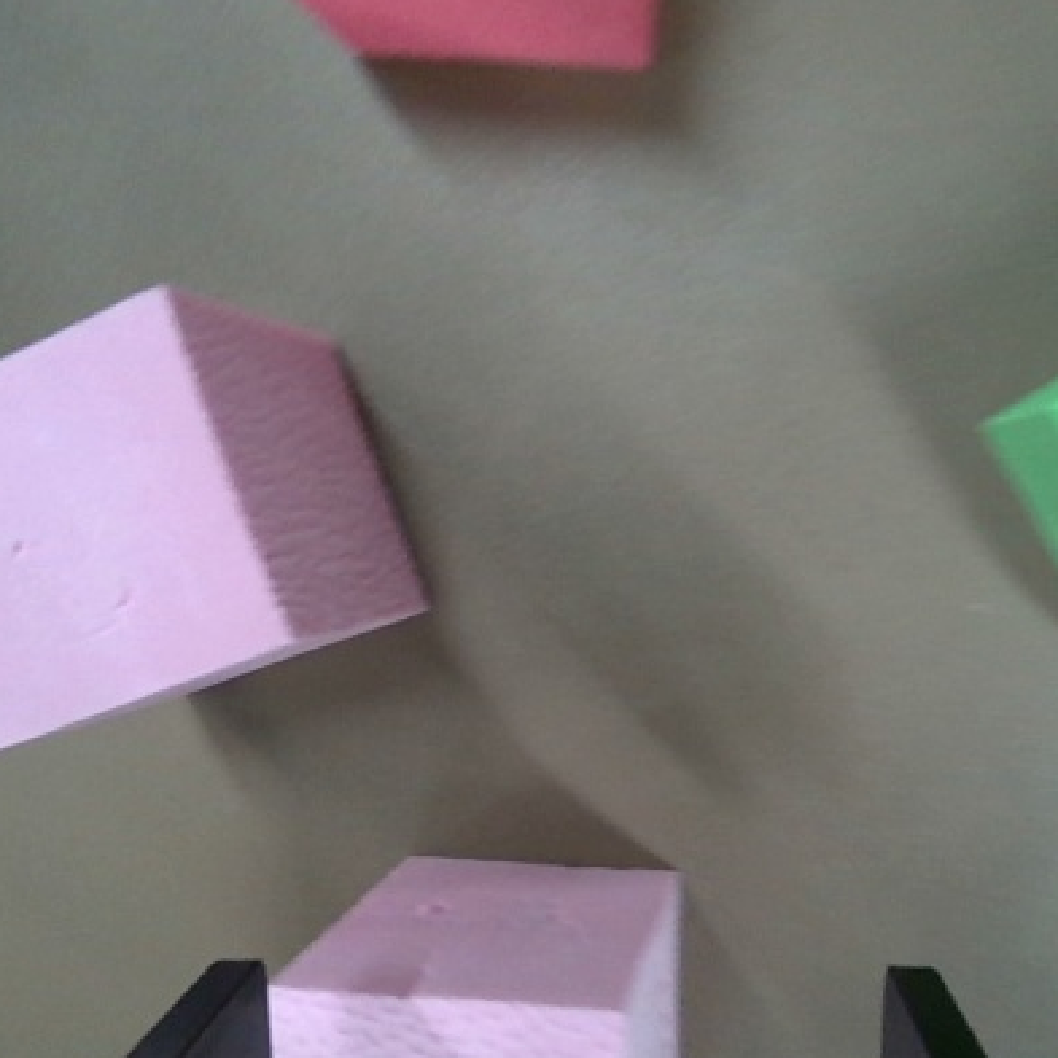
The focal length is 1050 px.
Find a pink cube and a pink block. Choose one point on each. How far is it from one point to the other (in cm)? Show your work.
Pink cube: at (558, 20), depth ≈ 18.2 cm
Pink block: at (144, 512), depth ≈ 16.6 cm
Offset in the image plane ≈ 11.0 cm
Depth offset = 18.2 − 16.6 = 1.6 cm
Straight-line distance = √(offset in the image plane² + depth offset²) = √(11.0² + 1.6²) = 11.1 cm
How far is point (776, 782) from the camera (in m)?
0.215
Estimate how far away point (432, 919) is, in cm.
19.7
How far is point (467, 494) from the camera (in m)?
0.217
